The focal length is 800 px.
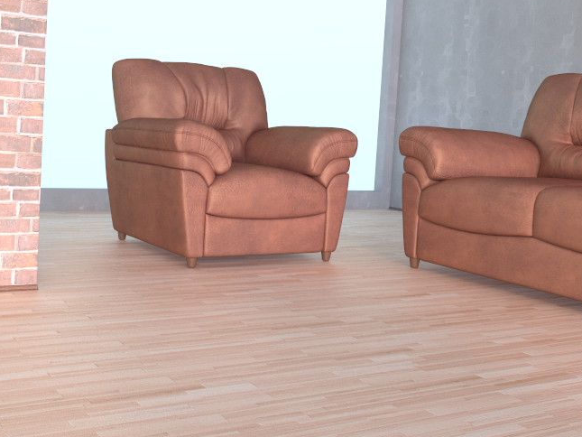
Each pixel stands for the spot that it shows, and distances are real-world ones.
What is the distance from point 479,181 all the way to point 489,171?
1.16 feet

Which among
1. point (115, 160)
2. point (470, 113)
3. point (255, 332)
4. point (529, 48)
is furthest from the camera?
point (470, 113)

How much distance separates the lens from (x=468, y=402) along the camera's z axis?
192cm

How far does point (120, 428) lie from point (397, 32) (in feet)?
17.2

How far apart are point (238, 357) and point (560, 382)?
33.0 inches

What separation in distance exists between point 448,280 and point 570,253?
62 centimetres

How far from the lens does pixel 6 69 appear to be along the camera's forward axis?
2628mm

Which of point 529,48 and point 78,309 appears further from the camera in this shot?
point 529,48

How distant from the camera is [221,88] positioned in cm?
405

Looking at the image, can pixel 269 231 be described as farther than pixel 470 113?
No

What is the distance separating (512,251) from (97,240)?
6.50 ft

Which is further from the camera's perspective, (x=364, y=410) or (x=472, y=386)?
(x=472, y=386)

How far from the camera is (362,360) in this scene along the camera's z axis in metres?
2.20

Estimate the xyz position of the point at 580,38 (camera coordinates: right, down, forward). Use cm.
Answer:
(179, -111, 497)

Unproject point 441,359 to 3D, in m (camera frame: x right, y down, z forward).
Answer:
(0.42, 0.39, 2.26)

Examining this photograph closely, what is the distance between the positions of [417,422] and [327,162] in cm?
202

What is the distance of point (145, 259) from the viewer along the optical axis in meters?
3.51

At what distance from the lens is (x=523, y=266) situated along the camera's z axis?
316 cm

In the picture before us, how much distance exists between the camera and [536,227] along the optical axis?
10.2 ft

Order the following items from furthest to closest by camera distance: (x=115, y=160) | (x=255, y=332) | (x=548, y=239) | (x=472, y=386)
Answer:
(x=115, y=160) → (x=548, y=239) → (x=255, y=332) → (x=472, y=386)

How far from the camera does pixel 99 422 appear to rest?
163cm

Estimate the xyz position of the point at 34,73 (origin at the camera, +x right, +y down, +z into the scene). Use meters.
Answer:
(-0.88, -0.49, 2.68)

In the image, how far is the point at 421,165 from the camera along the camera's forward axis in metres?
3.65
